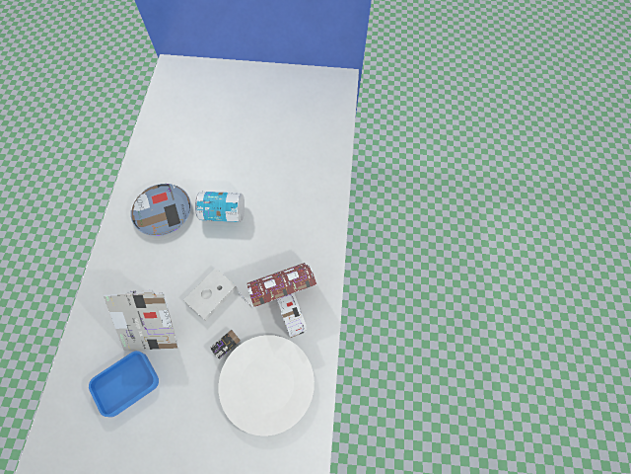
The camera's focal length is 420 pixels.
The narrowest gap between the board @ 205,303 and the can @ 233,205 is 12.3 centimetres.
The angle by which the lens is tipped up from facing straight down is 25 deg.
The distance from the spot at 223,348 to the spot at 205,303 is 11.7 centimetres.
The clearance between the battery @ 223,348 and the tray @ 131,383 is 12.7 centimetres.
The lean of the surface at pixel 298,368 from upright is 70 deg.
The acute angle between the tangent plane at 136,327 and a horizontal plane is 58 deg.
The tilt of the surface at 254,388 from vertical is 90 deg.
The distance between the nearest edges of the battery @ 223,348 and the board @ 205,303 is 6.1 centimetres.
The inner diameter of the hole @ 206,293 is 2.6 centimetres.
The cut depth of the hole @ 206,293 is 0.8 centimetres.
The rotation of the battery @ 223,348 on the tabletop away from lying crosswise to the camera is 43 deg.
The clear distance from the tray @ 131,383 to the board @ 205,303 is 14.0 centimetres.
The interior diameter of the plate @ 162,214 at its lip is 15.0 centimetres.
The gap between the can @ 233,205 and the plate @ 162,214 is 2.6 centimetres.
